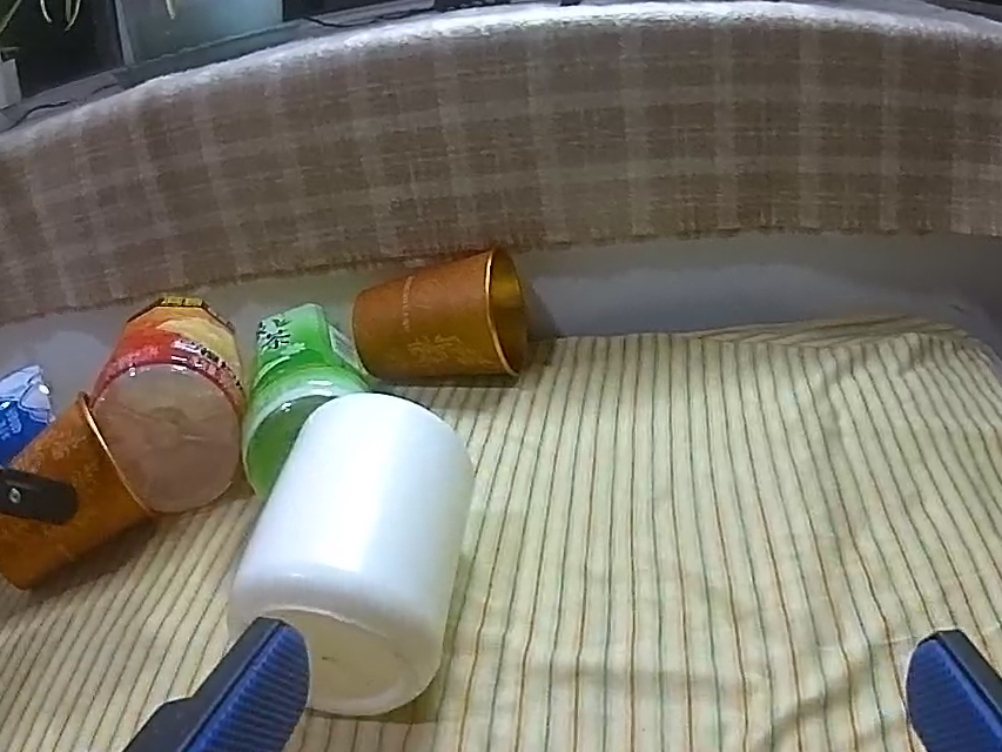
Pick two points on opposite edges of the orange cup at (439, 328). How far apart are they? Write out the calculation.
True span ≈ 6.1 cm
Opposite edges: (437, 266), (442, 377)
Apparent span = sqrt((442 - 437)^2 + (377 - 266)^2) = 111 px
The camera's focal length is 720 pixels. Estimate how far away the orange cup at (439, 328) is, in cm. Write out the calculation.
Distance = focal length * true span / apparent span = 720 * 6.1 / 111 = 39.6 cm
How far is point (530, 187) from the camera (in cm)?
38.5
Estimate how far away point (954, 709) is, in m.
0.090
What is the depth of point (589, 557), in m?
0.287
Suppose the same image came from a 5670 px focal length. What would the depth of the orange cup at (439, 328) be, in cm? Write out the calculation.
Distance = focal length * true span / apparent span = 5670 * 6.1 / 111 = 311.6 cm
